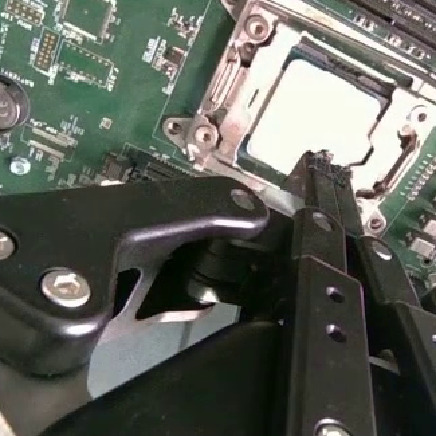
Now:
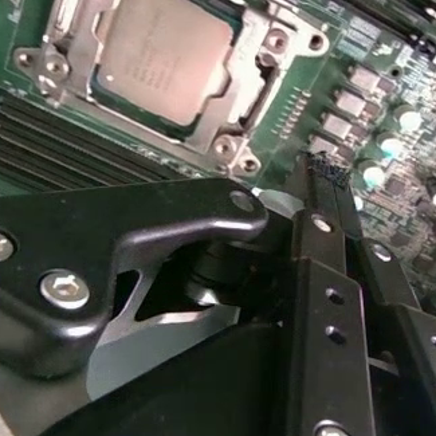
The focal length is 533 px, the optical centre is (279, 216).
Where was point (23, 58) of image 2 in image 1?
[170, 126]
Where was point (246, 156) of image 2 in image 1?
[373, 215]
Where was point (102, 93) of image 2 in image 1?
[247, 159]
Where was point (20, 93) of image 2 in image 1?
[163, 157]
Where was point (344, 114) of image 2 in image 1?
out of view
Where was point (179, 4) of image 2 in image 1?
[333, 83]
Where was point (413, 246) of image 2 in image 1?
out of view
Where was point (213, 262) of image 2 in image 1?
on the gripper
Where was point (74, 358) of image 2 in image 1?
on the gripper
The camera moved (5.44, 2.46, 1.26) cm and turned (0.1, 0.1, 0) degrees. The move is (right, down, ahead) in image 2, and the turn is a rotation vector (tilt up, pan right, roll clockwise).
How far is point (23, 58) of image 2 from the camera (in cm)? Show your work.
Same point in image 1: (170, 126)
Lens distortion: small
Corrected for the turn = (170, 126) rotated by (-0.1, -0.1, 0) degrees = (169, 127)
Shift in x = 169 - 23 = 146 px
Pixels from centre = 169 - 279 = -110 px
Depth = (focal length · move right - pixels from centre · move ahead) / shift = (533 · 5.44 - (-110) · 1.26) / 146 = (2899.52 - (-138.6)) / 146 = 3038.12 / 146 = 20.8 cm
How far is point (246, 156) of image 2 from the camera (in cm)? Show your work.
Same point in image 1: (373, 215)
Lens distortion: small
Corrected for the turn = (373, 215) rotated by (-0.1, -0.1, 0) degrees = (372, 216)
Shift in x = 372 - 246 = 126 px
Pixels from centre = 372 - 279 = 93 px
Depth = (focal length · move right - pixels from centre · move ahead) / shift = (533 · 5.44 - 93 · 1.26) / 126 = (2899.52 - 117.18) / 126 = 2782.34 / 126 = 22.1 cm
